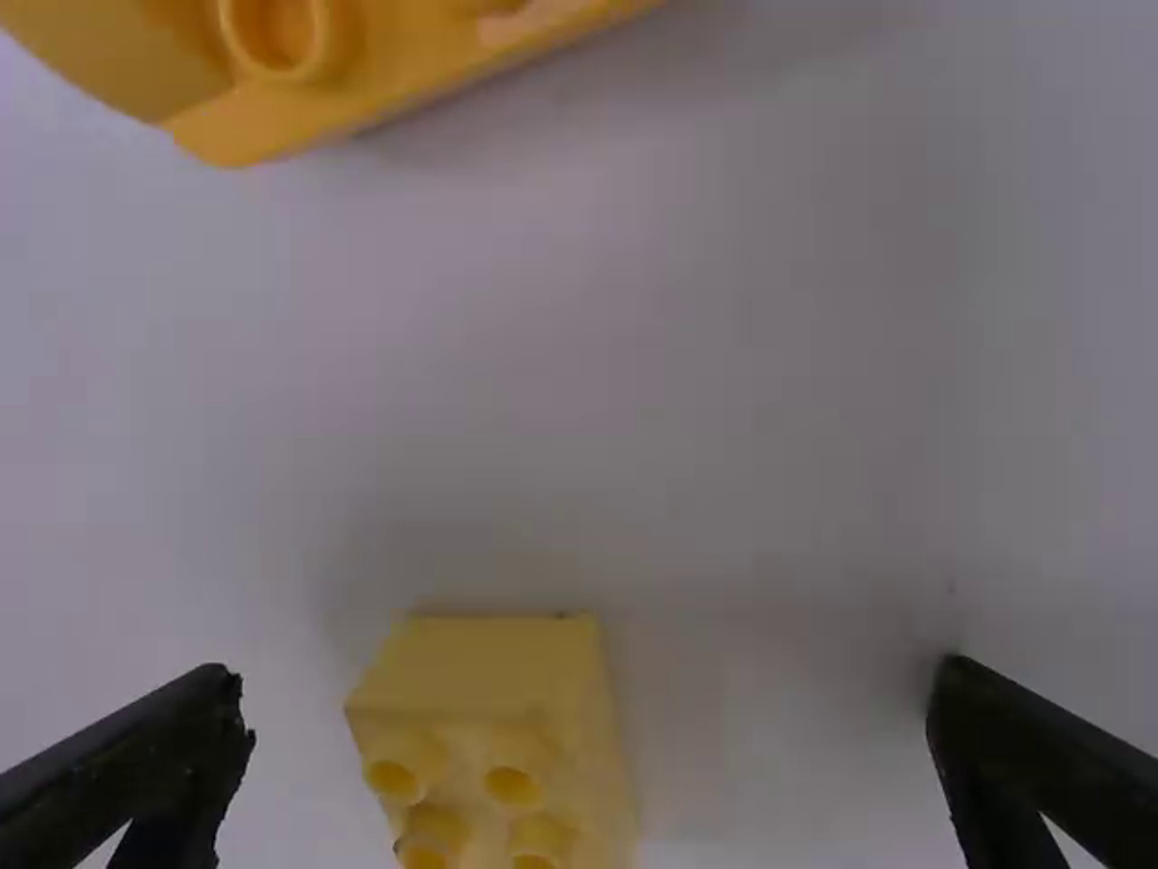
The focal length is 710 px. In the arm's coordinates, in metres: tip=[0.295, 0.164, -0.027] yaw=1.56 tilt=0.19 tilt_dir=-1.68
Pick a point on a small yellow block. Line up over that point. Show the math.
Small yellow block: at (480, 716)
Going straight down, the gripper lands at: (586, 703)
Error right in the image: about -0.010 m
Error up in the image: about 0.008 m
Image right, in the arm's axes = (cos(yaw), sin(yaw)) = (cos(1.56), sin(1.56)) = (0.011, 1.000)
Image up, in the arm's axes = (-sin(yaw), cos(yaw)) = (-1.000, 0.011)
Move = error right * image right + error up * image up = -0.010 * (0.011, 1.000) + 0.008 * (-1.000, 0.011) = (-0.008, -0.010) m
Goal = tip + move = (0.295, 0.164) + (-0.008, -0.010) = (0.287, 0.154) m
Length of the move = sqrt((-0.008)^2 + (-0.010)^2) = 0.013 m
Lined up before moving (within 0.02 m)? 0.013 < 0.02, so yes
